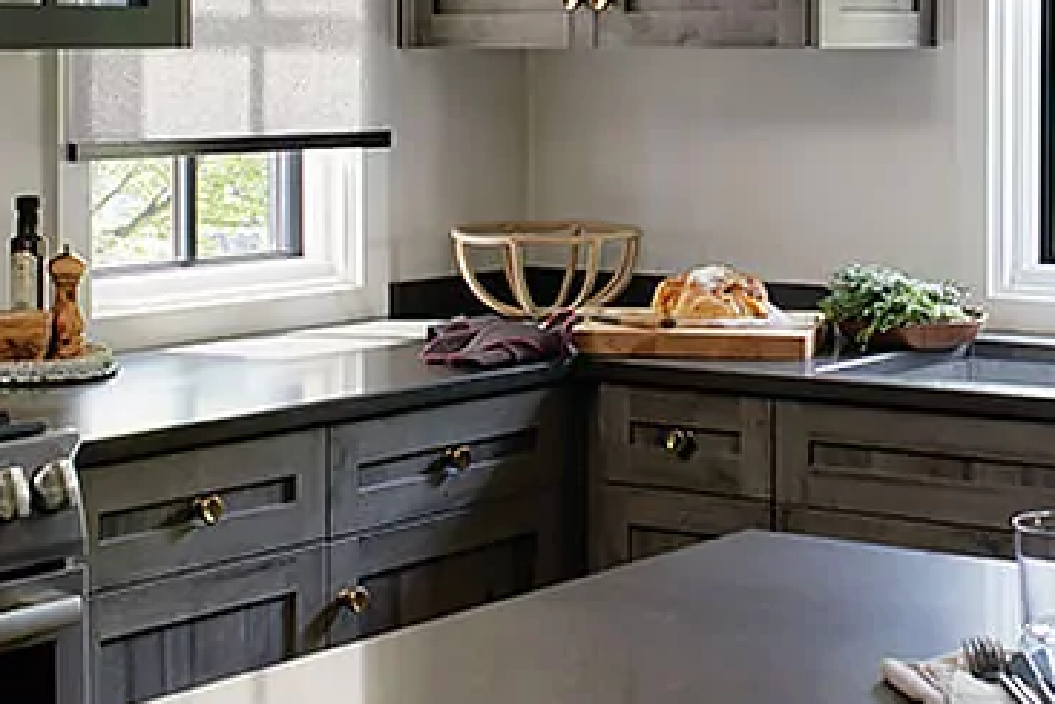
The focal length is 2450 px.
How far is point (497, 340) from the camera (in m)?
3.906
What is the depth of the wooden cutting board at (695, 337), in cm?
391.6
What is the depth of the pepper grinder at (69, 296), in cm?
370.5
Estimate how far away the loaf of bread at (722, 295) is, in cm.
403.9
